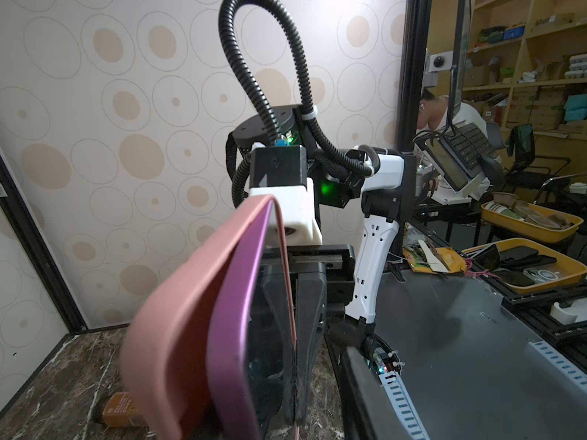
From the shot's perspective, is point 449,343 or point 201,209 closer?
point 449,343

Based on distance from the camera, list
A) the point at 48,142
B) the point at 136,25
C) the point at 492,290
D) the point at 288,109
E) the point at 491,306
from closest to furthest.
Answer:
the point at 288,109, the point at 136,25, the point at 48,142, the point at 491,306, the point at 492,290

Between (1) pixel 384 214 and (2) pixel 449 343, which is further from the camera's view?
(2) pixel 449 343

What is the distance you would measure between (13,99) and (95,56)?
0.689 ft

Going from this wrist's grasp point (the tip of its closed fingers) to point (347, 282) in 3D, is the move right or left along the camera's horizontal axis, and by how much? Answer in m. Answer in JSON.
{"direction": "right", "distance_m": 0.042}

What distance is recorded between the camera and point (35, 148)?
59.8 centimetres

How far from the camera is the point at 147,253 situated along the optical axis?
0.72 meters

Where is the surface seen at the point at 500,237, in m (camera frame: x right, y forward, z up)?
(1.075, 1.260, -0.086)

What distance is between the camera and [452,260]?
841mm

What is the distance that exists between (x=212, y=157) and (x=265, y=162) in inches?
22.56

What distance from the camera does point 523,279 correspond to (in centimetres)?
88.6

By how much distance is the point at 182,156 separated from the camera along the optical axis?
0.64m

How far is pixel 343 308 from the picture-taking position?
0.685 feet

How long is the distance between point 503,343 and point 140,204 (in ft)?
3.16

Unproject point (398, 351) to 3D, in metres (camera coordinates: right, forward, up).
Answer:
(0.246, 0.574, -0.288)

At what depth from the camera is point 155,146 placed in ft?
2.06

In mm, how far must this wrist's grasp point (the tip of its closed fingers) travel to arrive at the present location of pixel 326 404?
497

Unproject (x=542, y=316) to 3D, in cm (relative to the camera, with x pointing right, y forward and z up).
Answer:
(64.5, 62.7, -23.3)

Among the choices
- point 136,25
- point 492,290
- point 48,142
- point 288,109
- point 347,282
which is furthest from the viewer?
point 492,290

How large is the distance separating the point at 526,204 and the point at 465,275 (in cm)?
80.5

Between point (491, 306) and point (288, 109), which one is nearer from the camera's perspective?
point (288, 109)

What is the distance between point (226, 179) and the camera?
67.8 cm

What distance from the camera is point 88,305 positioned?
76.3cm

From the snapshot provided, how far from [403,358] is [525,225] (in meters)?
1.02

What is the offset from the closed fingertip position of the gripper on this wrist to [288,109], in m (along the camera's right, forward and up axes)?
(-0.005, 0.139, 0.148)

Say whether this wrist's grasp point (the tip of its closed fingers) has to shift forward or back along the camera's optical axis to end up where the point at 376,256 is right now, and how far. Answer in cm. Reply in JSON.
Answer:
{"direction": "forward", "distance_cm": 37.4}

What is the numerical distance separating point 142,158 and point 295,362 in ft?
2.17
